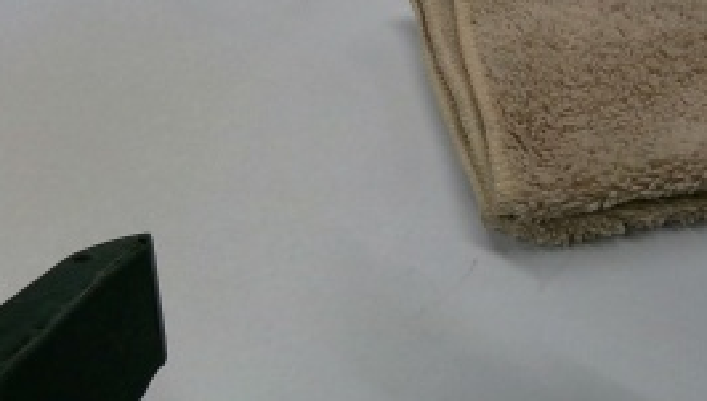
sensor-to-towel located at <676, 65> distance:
16.3 cm.
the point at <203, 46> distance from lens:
25.4 cm.
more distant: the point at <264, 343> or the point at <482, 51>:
The point at <482, 51>.
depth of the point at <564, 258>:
15.0 cm.
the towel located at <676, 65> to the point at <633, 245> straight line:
5.7 cm.
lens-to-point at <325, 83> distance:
22.0 cm.
